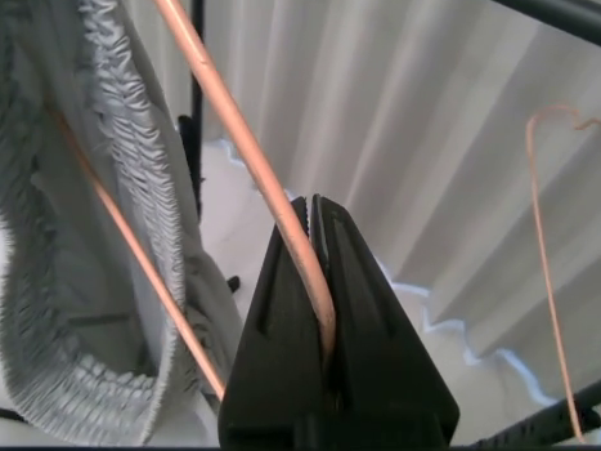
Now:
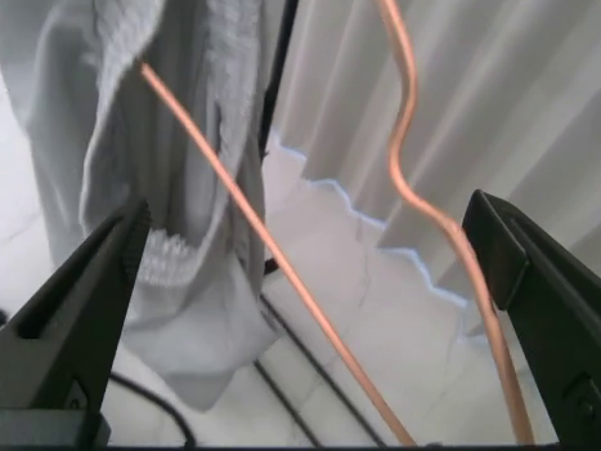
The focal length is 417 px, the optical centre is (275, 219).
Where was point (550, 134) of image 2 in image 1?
[475, 118]
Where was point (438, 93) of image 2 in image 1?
[367, 91]
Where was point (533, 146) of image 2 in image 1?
[462, 131]
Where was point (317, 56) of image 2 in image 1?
[247, 68]
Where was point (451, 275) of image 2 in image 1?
[409, 263]
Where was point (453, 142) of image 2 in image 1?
[389, 136]
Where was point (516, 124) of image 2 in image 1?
[444, 112]
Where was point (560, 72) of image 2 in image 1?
[474, 59]
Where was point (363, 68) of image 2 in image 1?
[293, 75]
